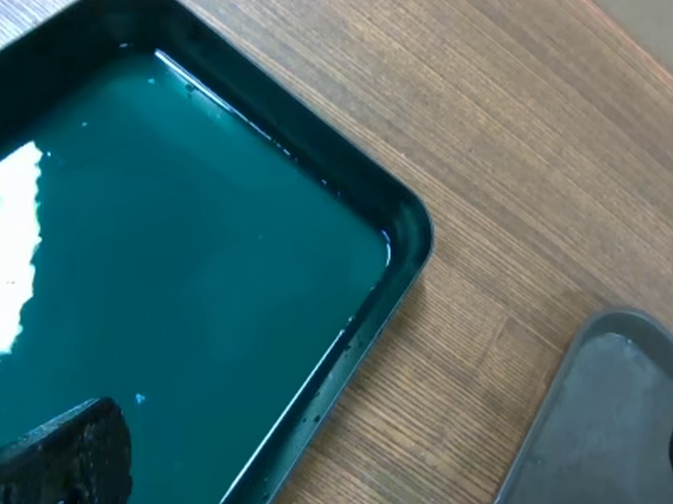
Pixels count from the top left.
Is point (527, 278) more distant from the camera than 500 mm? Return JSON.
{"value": false}
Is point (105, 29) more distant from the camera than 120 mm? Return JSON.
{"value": true}
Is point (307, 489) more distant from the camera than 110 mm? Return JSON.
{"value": true}
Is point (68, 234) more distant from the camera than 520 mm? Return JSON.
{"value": false}
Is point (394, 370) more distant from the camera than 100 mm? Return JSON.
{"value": true}
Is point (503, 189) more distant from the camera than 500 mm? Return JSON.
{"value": false}
